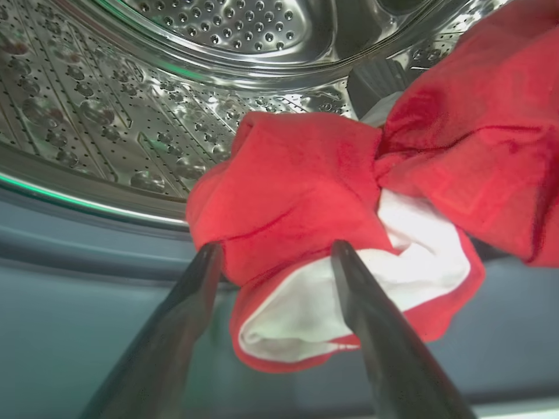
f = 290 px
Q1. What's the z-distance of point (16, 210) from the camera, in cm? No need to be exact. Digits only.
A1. 12

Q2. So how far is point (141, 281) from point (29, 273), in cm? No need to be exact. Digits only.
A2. 5

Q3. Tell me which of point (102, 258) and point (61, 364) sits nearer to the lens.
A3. point (61, 364)

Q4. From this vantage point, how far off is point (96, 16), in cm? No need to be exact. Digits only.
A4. 25

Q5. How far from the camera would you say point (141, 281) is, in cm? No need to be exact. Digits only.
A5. 14

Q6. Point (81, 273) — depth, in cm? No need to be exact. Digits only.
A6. 13

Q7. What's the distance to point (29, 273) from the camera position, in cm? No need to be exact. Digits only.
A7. 11

